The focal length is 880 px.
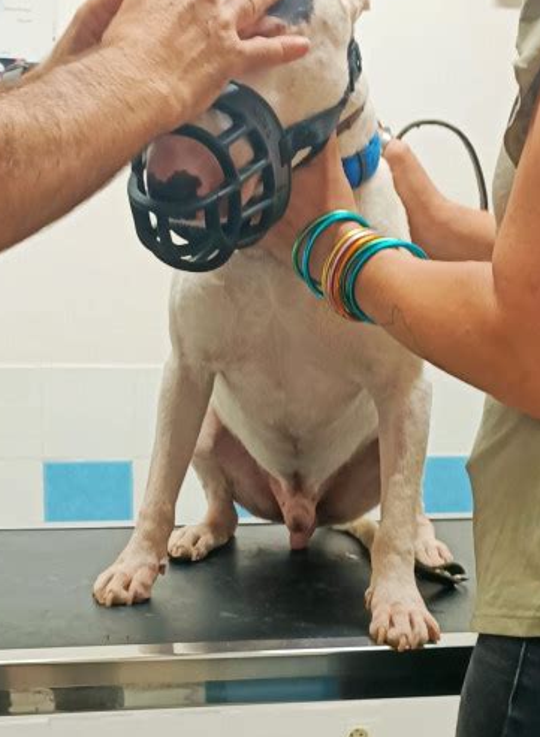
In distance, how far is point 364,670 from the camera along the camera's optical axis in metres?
1.04

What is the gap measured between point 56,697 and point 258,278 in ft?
1.81

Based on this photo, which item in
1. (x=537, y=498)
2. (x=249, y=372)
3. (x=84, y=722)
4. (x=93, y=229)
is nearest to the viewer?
(x=537, y=498)

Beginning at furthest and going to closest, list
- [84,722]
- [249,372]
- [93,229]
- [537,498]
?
[93,229]
[249,372]
[84,722]
[537,498]

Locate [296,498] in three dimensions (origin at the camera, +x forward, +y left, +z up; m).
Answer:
(1.40, -0.04, -0.21)

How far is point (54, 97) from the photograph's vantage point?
670 millimetres

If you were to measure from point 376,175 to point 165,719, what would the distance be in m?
0.72

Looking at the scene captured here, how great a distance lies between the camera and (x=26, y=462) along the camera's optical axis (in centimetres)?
184

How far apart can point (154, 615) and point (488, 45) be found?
143 centimetres

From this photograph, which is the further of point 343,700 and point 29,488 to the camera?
point 29,488

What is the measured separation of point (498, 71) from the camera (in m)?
1.93

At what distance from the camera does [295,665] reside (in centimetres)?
103

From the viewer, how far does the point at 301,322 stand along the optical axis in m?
1.14

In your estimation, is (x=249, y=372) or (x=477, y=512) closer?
(x=477, y=512)

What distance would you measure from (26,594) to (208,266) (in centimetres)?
56

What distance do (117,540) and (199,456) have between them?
0.19 m

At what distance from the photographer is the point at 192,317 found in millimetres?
1168

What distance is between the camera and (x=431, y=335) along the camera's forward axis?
2.25 ft

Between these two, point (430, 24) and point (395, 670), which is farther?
point (430, 24)

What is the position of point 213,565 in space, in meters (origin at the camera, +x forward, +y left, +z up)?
(1.34, 0.09, -0.30)

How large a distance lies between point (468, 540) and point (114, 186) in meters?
0.99

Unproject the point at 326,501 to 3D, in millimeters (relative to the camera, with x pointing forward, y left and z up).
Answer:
(1440, -92, -216)

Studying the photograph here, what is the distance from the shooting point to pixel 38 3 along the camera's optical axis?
173 cm
